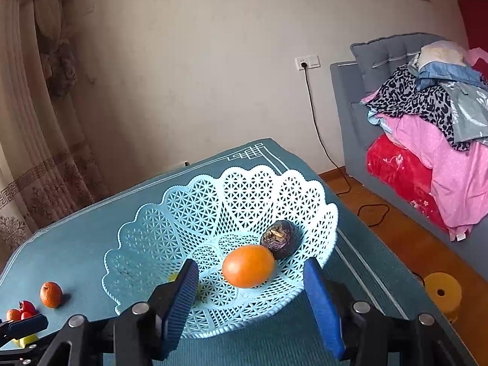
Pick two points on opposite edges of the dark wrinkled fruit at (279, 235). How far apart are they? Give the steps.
Physical size ≈ 3.2 cm
Edge pixels: (270, 226), (295, 251)
Apparent size = √((295 - 270)² + (251 - 226)²) = 35 px
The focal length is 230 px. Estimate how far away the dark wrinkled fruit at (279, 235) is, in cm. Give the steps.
Distance from the camera = focal length × physical size / apparent size = 230 × 3.2 / 35 = 21.0 cm
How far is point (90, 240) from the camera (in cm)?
35.6
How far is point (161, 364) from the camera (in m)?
0.148
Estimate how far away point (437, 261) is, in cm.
84.7
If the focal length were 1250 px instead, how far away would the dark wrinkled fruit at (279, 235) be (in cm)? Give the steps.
Distance from the camera = focal length × physical size / apparent size = 1250 × 3.2 / 35 = 114.3 cm
